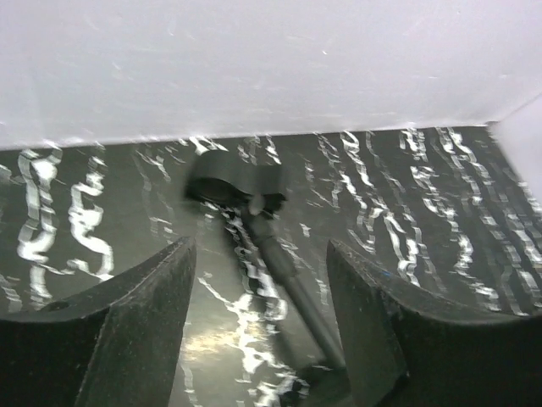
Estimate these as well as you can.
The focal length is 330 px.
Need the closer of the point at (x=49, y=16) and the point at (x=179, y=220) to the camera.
the point at (x=49, y=16)
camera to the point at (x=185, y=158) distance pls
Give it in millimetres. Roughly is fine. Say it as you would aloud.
three hundred sixty-four millimetres
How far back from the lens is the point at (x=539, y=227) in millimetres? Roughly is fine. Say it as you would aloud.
five hundred seventy-eight millimetres
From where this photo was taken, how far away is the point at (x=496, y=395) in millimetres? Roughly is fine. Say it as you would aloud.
forty-seven millimetres
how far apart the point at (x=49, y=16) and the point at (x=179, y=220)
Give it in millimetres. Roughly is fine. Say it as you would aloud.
one hundred eighty-nine millimetres
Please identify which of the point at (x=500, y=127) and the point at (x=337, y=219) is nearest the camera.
the point at (x=337, y=219)
